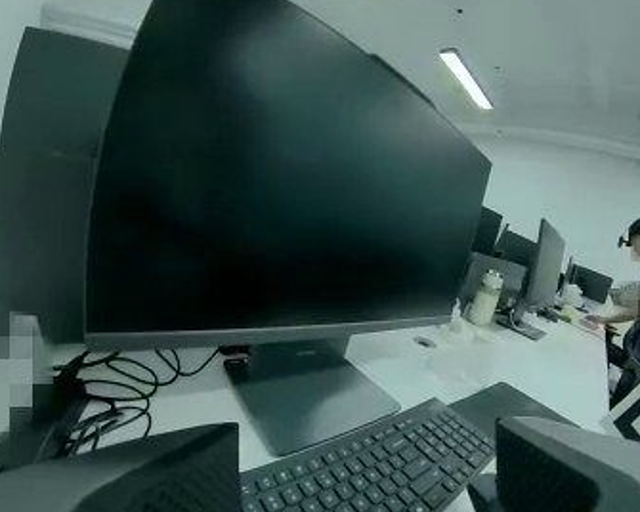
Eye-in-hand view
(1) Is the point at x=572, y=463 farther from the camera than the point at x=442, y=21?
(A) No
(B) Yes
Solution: (A) No
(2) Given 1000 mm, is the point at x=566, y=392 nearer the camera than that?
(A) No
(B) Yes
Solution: (B) Yes
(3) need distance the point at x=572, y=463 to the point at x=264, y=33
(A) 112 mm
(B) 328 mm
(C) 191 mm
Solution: (B) 328 mm
